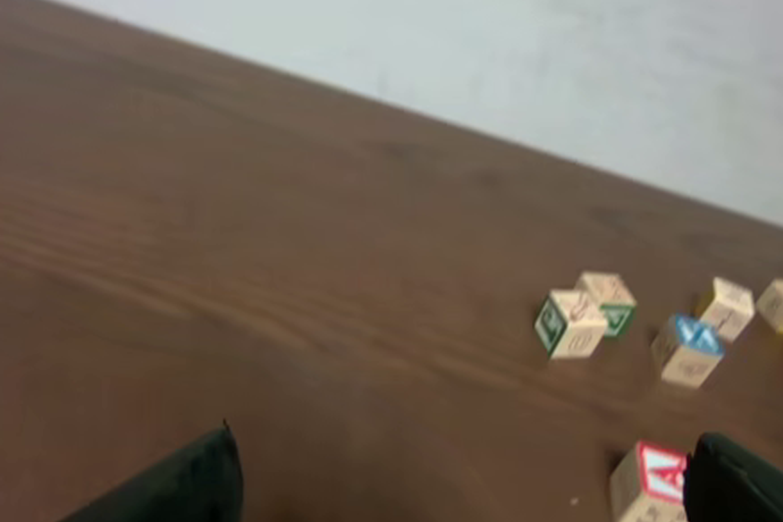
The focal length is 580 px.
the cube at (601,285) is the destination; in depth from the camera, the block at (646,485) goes farther
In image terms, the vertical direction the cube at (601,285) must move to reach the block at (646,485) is down.
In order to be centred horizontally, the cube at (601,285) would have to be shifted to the left.
